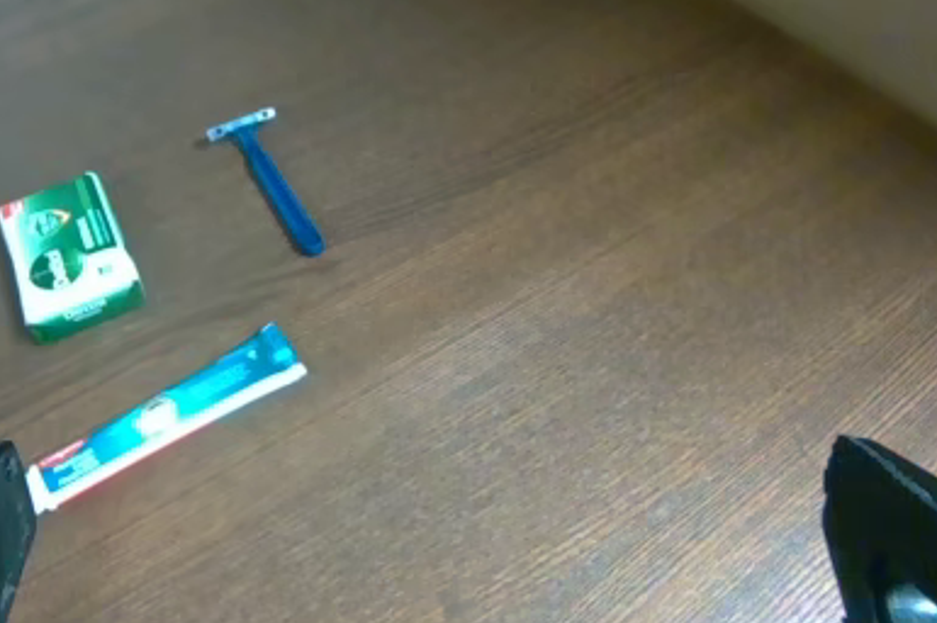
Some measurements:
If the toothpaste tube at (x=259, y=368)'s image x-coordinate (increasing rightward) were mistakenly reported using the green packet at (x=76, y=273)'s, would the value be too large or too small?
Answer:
Too small.
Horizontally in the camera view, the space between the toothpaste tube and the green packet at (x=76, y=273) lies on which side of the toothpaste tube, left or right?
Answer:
Left.
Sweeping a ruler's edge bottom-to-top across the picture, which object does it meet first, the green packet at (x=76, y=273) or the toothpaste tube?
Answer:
The toothpaste tube.
